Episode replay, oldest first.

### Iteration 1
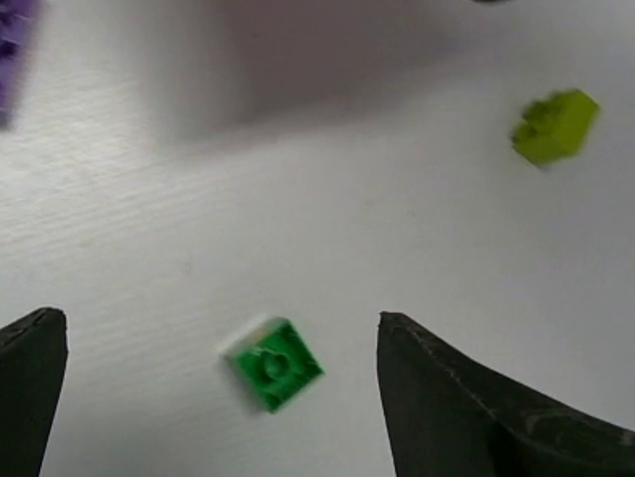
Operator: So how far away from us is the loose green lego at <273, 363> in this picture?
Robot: approximately 29.4 centimetres
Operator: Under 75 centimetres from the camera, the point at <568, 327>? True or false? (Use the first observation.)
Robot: true
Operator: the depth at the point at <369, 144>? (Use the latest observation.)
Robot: approximately 33.8 centimetres

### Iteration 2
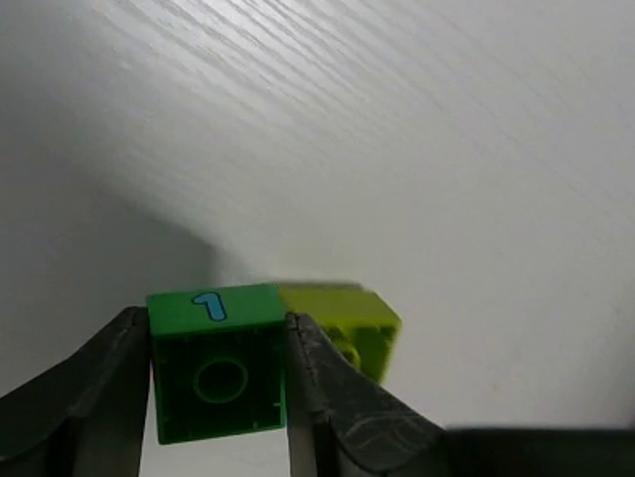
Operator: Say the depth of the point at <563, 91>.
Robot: approximately 19.8 centimetres

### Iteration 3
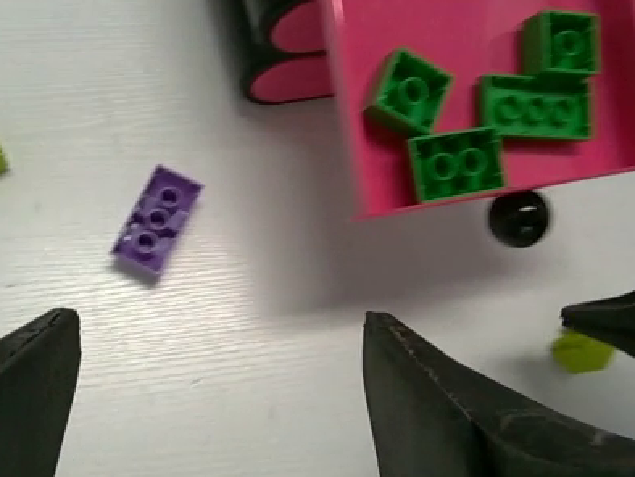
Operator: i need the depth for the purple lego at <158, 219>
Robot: approximately 38.2 centimetres
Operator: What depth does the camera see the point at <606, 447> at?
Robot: approximately 7.3 centimetres

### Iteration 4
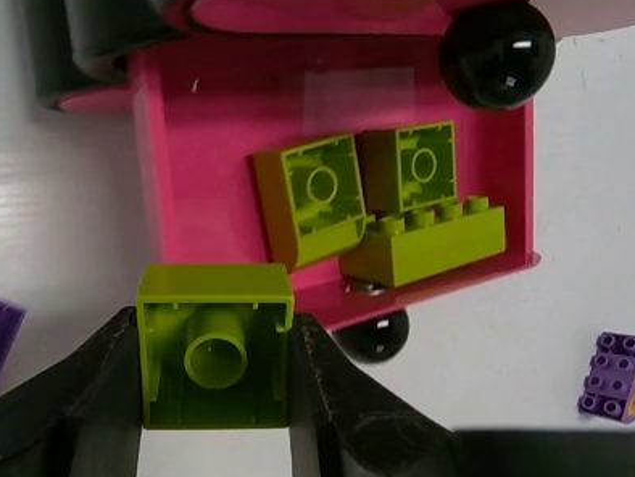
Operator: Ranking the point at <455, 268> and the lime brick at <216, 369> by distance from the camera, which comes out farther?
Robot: the point at <455, 268>
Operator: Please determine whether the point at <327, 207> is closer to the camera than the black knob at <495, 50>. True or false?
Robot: false
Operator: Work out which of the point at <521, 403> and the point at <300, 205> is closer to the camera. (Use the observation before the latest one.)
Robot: the point at <521, 403>
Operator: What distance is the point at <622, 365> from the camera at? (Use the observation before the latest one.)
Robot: approximately 45.7 centimetres
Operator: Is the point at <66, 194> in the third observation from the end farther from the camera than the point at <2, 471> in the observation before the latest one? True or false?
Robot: true
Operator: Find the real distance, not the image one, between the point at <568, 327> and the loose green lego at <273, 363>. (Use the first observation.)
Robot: approximately 18.2 centimetres
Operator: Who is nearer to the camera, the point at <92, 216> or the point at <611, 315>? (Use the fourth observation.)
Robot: the point at <92, 216>
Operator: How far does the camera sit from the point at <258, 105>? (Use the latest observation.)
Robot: approximately 22.9 centimetres
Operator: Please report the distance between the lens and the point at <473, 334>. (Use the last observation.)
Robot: approximately 40.9 centimetres
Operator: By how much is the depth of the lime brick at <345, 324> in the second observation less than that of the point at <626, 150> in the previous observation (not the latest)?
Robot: 18.7 centimetres
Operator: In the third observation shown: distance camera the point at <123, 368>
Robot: approximately 36.0 centimetres
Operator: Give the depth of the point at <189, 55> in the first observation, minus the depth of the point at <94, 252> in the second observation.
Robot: 14.4 centimetres
